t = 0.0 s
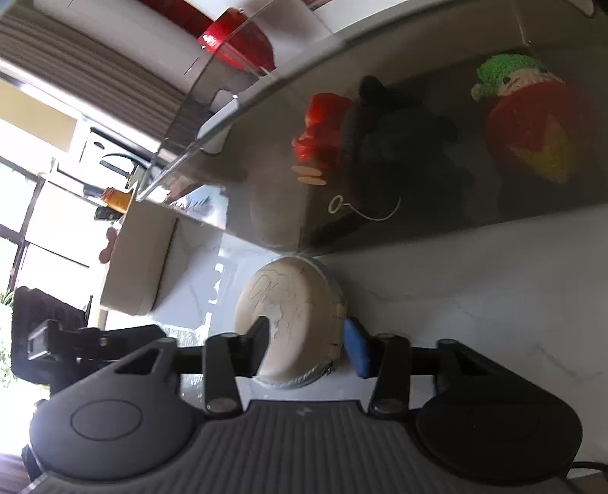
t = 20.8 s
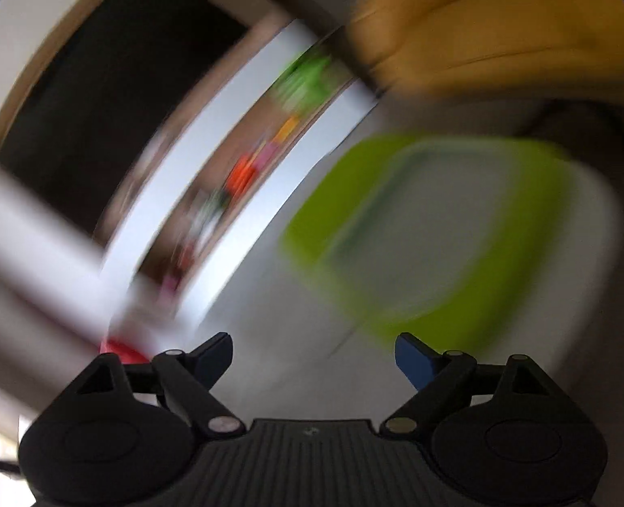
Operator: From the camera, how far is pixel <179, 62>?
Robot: Estimated at 1.296 m.
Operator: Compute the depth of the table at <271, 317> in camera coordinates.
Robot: Maybe 0.398 m.
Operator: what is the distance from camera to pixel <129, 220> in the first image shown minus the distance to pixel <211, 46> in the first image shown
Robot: -0.571 m, approximately.
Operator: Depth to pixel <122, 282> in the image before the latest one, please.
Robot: The depth is 0.375 m.
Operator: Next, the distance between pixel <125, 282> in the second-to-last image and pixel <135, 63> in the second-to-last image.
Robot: Approximately 1.614 m.
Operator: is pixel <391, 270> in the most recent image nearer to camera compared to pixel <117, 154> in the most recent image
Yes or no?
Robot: Yes.
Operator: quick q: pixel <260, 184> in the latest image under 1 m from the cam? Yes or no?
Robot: No.
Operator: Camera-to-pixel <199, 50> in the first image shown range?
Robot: Pixel <199, 50> in the first image shown sits about 1.236 m away.
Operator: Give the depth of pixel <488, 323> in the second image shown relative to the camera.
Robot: About 0.169 m from the camera.
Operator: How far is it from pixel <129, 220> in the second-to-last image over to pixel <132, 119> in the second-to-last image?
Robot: Straight line: 1.251 m.
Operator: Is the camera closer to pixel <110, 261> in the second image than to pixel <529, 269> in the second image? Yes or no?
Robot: No.
